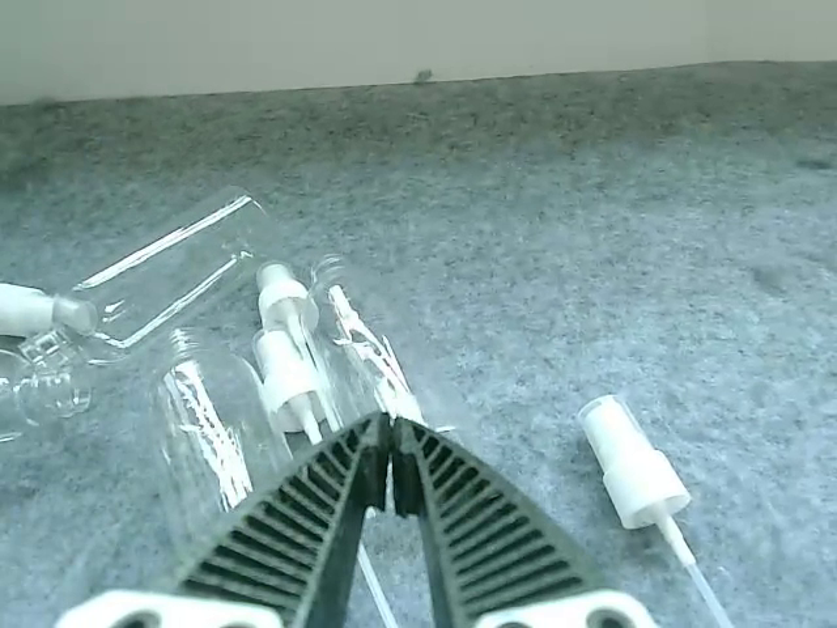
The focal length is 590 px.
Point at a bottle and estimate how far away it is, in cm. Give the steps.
Position in the image: (222, 452)
Edge pixels: (162, 445), (273, 430)
Span in the image = sqrt((273 - 162)^2 + (445 - 430)^2) = 112 px
Actual span ≈ 4.2 cm
Distance from the camera = focal length * actual span / span in the image = 590 * 4.2 / 112 = 22.1 cm
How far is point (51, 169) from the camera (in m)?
0.356
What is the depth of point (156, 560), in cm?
19.4
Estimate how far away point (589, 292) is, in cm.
27.0
